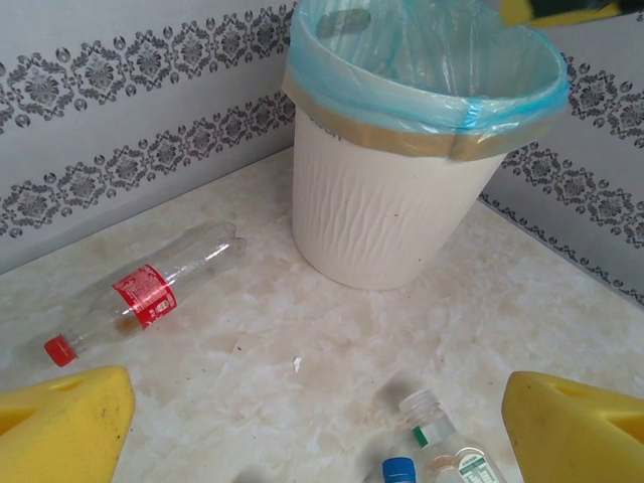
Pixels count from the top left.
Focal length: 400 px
The red label's position minus the fingertip position, in camera axes x right, y down, z forward, units of mm: what is it?
(-188, 14, 337)
camera frame (x right, y down, z forward): where is the bottle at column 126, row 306 relative to the fingertip point, in mm?
(-202, 31, 326)
